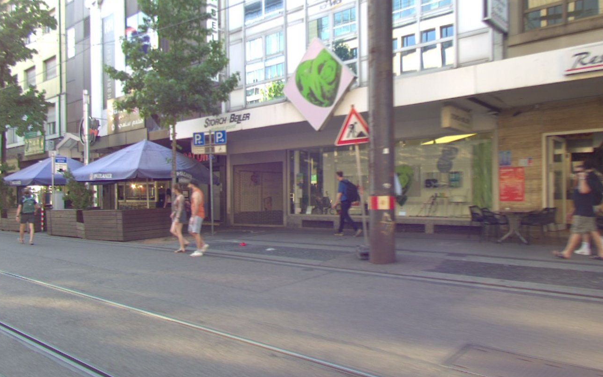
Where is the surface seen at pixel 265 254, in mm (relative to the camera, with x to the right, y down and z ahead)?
(-853, 1538, 11059)

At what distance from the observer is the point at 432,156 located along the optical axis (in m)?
14.5

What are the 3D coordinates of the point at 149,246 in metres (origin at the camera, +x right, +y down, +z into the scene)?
(-4.65, 1.71, 14.08)

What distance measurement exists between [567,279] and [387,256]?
2962mm

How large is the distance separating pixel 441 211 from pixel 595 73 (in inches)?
252

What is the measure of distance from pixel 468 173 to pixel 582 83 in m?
4.67

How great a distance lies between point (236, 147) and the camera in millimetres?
18891

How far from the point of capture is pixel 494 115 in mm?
12302

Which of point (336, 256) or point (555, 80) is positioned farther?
point (336, 256)

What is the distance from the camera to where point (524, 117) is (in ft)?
38.4

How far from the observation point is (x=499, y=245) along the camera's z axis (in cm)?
1090

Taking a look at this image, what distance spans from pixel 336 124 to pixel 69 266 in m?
8.21

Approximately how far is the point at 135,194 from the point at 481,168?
60.9 ft

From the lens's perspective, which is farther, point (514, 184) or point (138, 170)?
point (138, 170)

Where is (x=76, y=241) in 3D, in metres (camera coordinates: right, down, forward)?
(-7.75, 1.79, 15.86)

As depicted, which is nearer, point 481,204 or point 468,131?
point 468,131

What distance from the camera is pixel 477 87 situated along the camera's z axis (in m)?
9.84

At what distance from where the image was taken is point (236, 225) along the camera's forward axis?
757 inches

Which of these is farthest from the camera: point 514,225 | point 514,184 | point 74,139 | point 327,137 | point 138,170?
point 74,139

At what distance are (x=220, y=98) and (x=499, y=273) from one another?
10.4 meters

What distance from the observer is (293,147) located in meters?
16.9

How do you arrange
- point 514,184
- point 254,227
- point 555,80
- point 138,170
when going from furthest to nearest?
point 254,227, point 138,170, point 514,184, point 555,80

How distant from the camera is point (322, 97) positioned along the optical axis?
12.4 m
